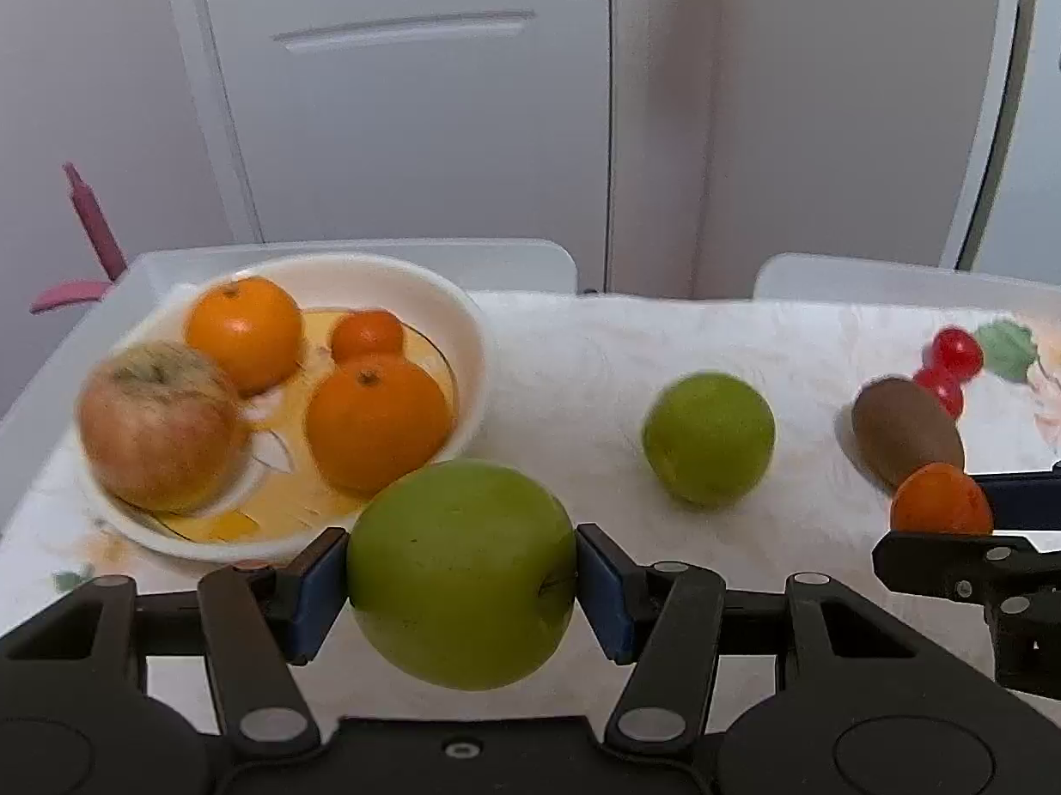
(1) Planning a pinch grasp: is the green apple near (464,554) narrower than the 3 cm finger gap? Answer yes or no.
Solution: No
